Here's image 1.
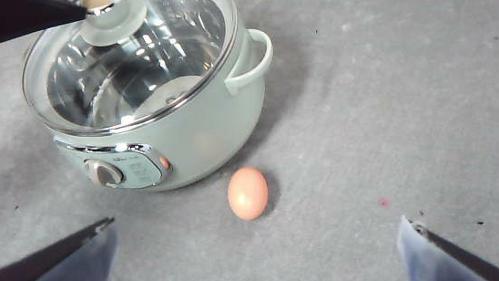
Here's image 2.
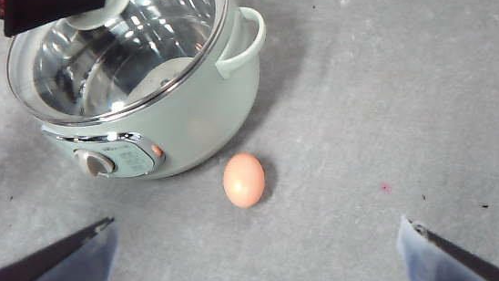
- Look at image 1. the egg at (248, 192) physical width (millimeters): 42
